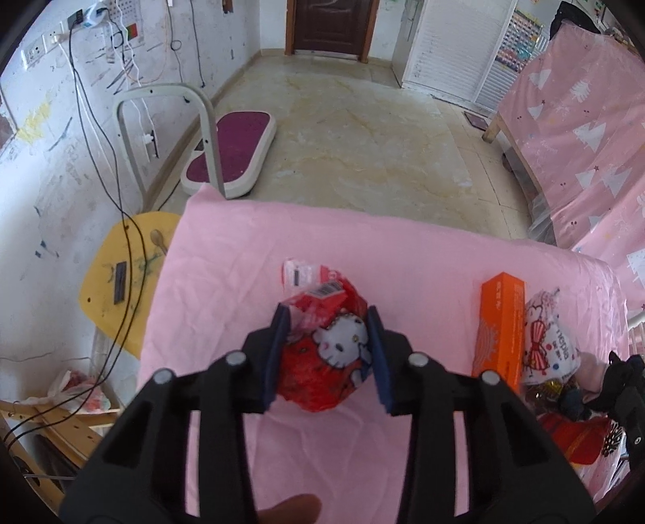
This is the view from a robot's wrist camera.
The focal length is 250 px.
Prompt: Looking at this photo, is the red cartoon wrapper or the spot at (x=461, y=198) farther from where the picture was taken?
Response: The spot at (x=461, y=198)

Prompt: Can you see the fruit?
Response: No

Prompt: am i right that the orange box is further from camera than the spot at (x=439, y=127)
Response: No

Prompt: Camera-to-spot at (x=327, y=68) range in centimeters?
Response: Roughly 185.5 centimeters

